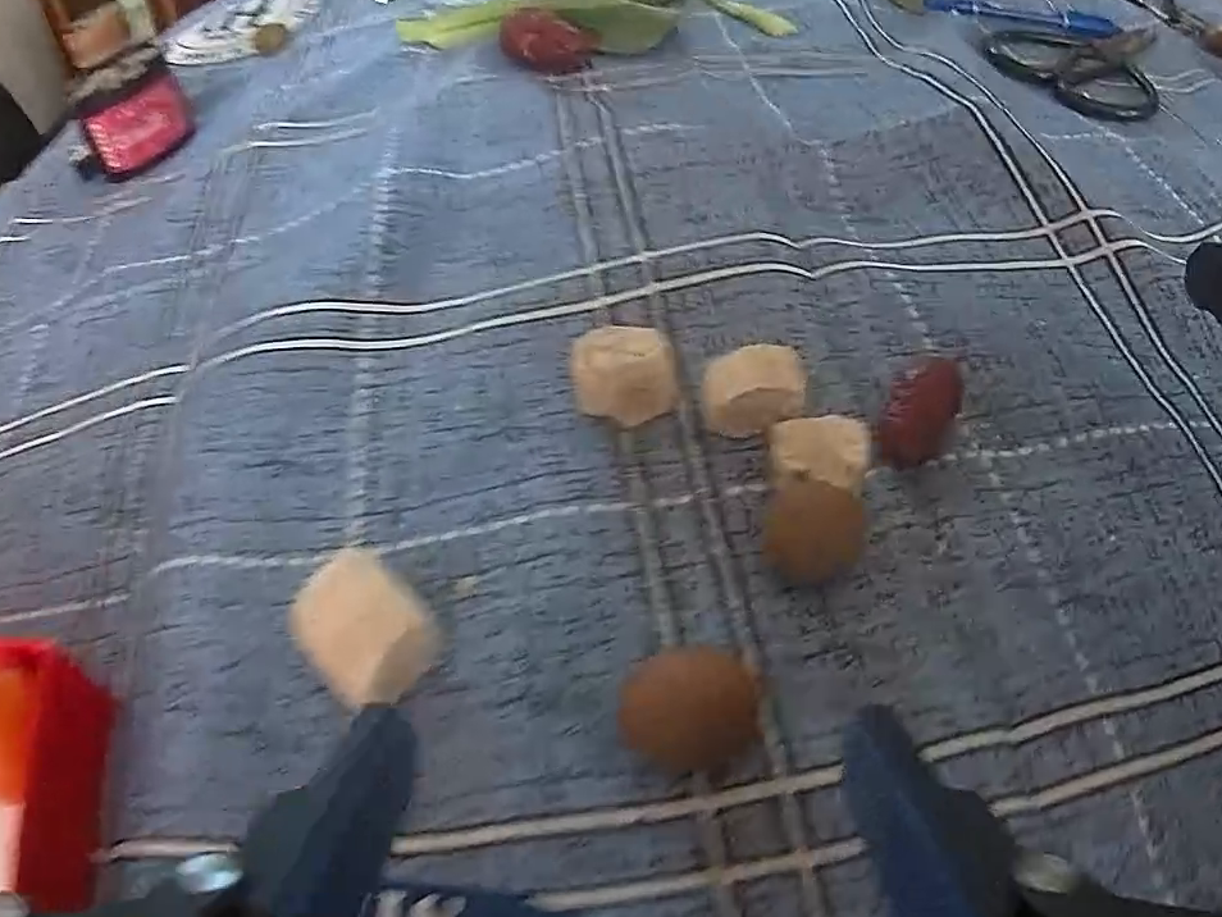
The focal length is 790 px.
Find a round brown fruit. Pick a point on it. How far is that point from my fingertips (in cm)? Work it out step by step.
Where the fingertips would meet: at (628, 715), depth ≈ 13.1 cm
Round brown fruit: at (689, 707), depth ≈ 13.5 cm
Ahead = object depth - fingertip depth = 13.5 - 13.1 = 0.4 cm
Right of the fingertips ≈ 1.1 cm
Down from the fingertips ≈ 0.0 cm
Total distance = √(ahead² + right² + down²) = √(0.4² + 1.1² + 0.0²) = 1.2 cm
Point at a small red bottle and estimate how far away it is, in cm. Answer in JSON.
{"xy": [132, 124], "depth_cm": 29.9}
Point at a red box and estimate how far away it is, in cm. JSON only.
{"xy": [62, 707], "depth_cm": 13.6}
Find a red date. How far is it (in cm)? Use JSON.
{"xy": [920, 409], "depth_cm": 17.7}
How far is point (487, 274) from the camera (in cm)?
23.1
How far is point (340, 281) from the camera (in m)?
0.235
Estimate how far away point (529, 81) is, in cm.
30.4
